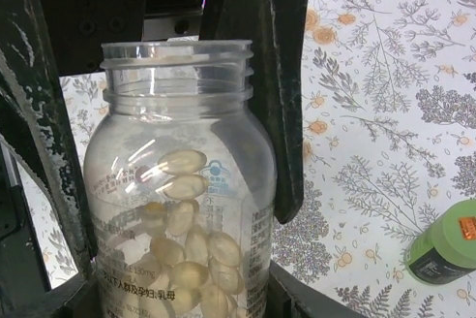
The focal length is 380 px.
Would the gripper still be short of the green bottle after advancing 10 cm in the direction it points? (yes/no)
no
What's the approach distance from the fingertips to the floral cloth @ (x=397, y=79)?
roughly 34.1 cm
How far is the pill @ (x=181, y=161) from the end of the gripper fingers?
roughly 7.4 cm
From the wrist camera, does the green bottle show up left or right of the gripper?
right
How far should the hand move laterally to line up with the floral cloth @ (x=397, y=79)?
26.2 cm to the right
